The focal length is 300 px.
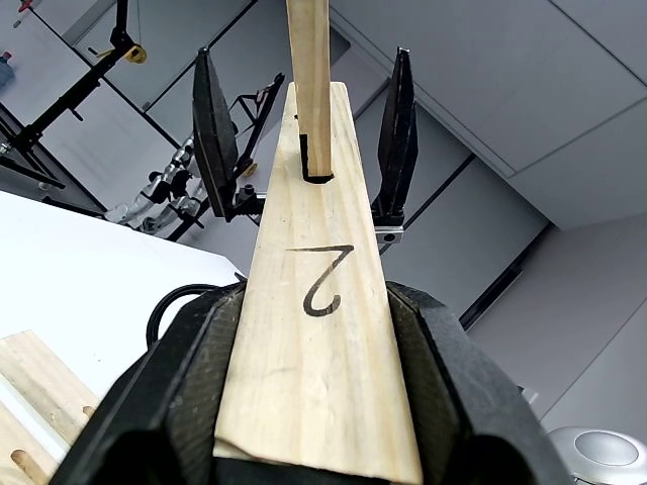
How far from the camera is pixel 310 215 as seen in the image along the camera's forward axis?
11.7 centimetres

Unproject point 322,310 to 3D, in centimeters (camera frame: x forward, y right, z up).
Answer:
(8.7, 0.0, -1.3)

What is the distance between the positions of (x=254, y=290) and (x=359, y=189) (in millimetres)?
63

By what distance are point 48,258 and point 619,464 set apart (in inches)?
26.30

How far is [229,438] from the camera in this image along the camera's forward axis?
64mm

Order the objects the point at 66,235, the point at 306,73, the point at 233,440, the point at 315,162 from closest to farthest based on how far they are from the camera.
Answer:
the point at 233,440, the point at 306,73, the point at 315,162, the point at 66,235

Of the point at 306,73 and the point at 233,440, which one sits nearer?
the point at 233,440

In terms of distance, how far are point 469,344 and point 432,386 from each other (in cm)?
1.3

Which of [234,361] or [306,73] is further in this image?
[306,73]

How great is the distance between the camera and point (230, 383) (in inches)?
2.84

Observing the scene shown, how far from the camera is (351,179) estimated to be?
0.433ft

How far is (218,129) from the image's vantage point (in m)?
0.156

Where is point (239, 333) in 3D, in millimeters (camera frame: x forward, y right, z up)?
(82, -23, -19)

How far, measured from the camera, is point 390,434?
6.5cm

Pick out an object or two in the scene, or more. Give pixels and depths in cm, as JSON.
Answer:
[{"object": "crossbar", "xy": [308, 81], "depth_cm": 10.1}]

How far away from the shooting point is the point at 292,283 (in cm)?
9.4

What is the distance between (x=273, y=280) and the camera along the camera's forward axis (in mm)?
95

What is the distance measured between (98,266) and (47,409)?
318 millimetres
